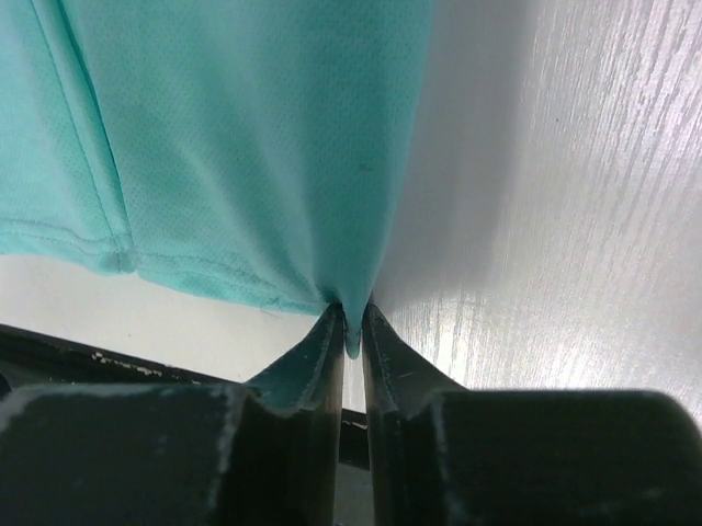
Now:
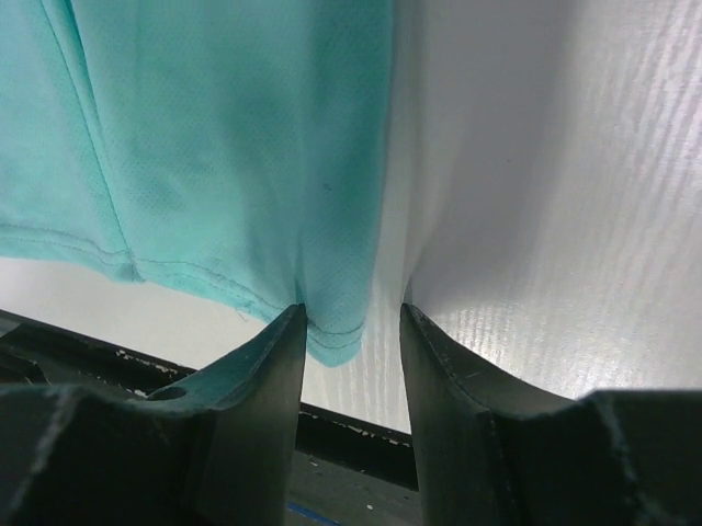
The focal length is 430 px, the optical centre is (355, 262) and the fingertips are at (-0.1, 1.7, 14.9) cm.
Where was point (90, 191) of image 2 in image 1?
[68, 169]
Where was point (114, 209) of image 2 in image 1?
[97, 190]
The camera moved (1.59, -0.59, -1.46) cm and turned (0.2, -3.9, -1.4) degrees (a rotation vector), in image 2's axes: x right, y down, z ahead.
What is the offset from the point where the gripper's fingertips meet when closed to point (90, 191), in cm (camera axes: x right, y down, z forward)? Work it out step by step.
Same point in image 1: (68, 169)
Lens distortion: small
Corrected for the turn = (68, 169) rotated by (-0.2, 3.9, 1.4) degrees = (111, 168)
Disparity in y = 168 - 191 = -23 px
Pixels from centre = 168 - 262 = -94 px
Depth = (focal length * move down - pixels from centre * move ahead) / disparity = (430 * (-0.59) - (-94) * (-1.46)) / (-23) = (-253.7 - 137.24) / (-23) = -390.94 / (-23) = 17.0 cm
Right of the camera = (x - centre x) * depth / focal length = (90 - 355) * 17.0 / 430 = -10.5 cm
Down from the camera = (y - centre y) * depth / focal length = (191 - 262) * 17.0 / 430 = -2.8 cm
From the fingertips = (right, down, depth) - fingertips = (-10.5, -2.8, 17.0) - (-0.1, 1.7, 14.9) = (-10.4, -4.5, 2.1) cm
Between the fingers? no
